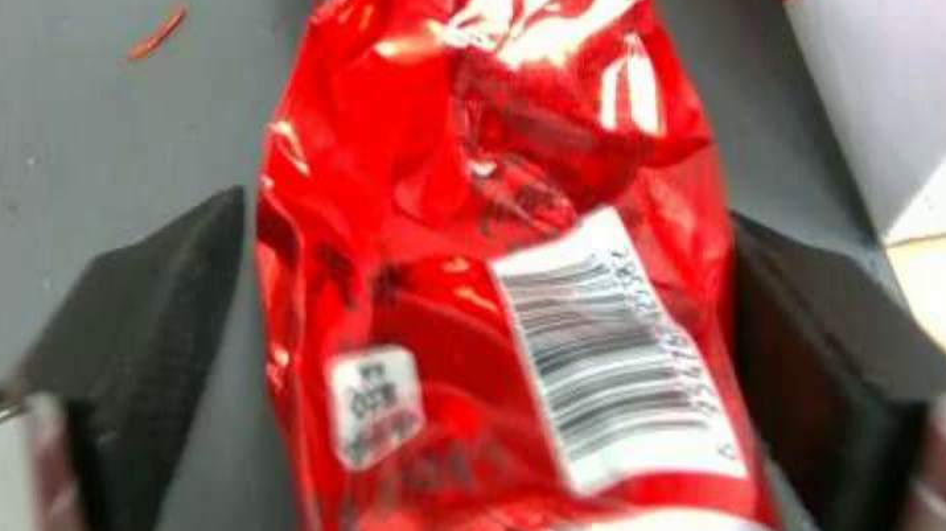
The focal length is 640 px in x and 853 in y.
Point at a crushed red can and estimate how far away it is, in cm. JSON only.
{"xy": [469, 336], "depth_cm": 7.8}
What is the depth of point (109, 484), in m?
0.08
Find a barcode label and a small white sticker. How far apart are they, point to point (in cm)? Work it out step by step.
Barcode label: pixel (624, 385), depth ≈ 7.4 cm
Small white sticker: pixel (377, 402), depth ≈ 7.8 cm
Difference in the image plane ≈ 2.9 cm
Depth difference = 7.8 - 7.4 = 0.4 cm
Straight-line distance = sqrt(difference in the image plane^2 + depth difference^2) = sqrt(2.9^2 + 0.4^2) = 2.9 cm
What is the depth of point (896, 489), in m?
0.08
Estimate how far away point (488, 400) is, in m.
0.07
